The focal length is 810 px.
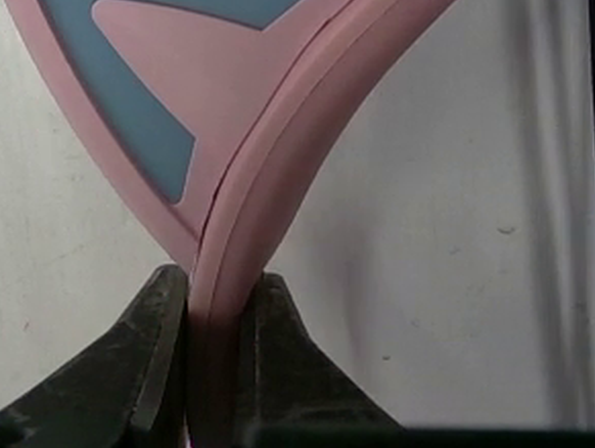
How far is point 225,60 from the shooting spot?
108 mm

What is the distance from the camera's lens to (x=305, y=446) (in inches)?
1.30

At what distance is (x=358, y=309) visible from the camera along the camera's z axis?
187 mm

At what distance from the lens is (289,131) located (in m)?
0.11

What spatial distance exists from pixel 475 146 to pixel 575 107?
0.069 feet

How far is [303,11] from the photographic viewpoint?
0.11m

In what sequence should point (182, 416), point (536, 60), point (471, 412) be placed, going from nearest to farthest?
point (182, 416) → point (536, 60) → point (471, 412)

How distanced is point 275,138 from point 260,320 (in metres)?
0.03

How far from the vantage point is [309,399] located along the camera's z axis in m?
0.09

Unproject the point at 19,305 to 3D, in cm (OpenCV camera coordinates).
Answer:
(-7.1, 2.1, 20.3)

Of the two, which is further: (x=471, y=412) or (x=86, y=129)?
(x=471, y=412)

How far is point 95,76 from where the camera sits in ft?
0.35

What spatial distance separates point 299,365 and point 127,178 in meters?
0.04

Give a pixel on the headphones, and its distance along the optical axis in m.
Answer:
(209, 62), 0.108 m

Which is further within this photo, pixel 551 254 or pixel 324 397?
pixel 551 254

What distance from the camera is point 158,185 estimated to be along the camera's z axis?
4.51 inches

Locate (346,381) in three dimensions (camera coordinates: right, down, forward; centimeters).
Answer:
(0.5, 1.8, 9.2)
